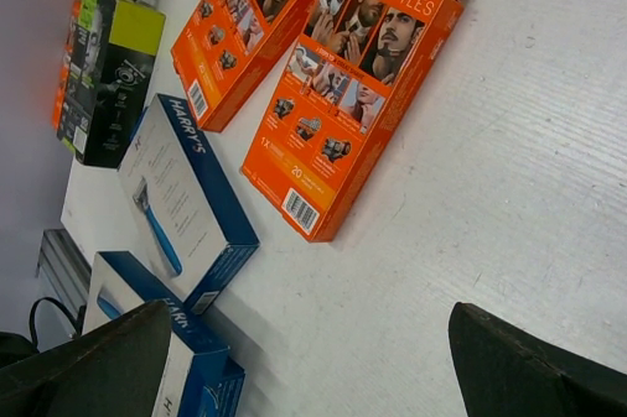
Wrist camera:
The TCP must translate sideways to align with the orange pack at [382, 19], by 47 millimeters to the right.
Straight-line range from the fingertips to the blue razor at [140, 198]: 381 millimeters.
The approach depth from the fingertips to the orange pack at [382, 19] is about 211 millimeters.
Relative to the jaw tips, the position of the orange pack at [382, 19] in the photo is higher.
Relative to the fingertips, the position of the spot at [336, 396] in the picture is lower.
